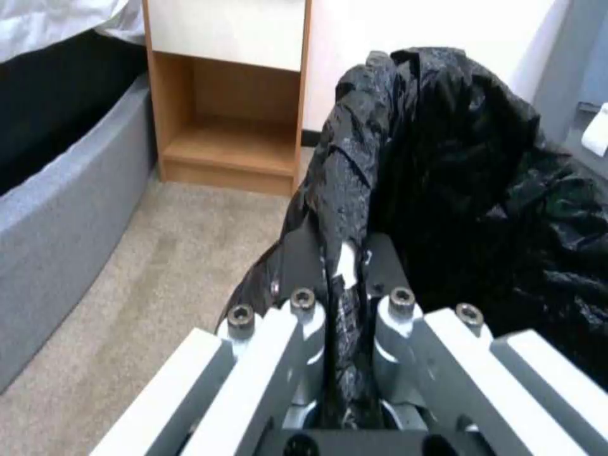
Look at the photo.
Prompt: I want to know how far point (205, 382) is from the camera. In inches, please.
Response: about 2.8 inches

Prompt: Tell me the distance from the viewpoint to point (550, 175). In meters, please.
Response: about 0.191 meters

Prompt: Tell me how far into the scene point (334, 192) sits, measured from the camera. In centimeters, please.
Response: about 11.7 centimeters

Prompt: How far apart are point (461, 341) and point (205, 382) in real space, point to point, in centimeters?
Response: about 5.9 centimeters

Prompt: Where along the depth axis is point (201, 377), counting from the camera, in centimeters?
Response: about 7.0 centimeters

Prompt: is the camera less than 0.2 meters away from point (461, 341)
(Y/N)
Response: Y

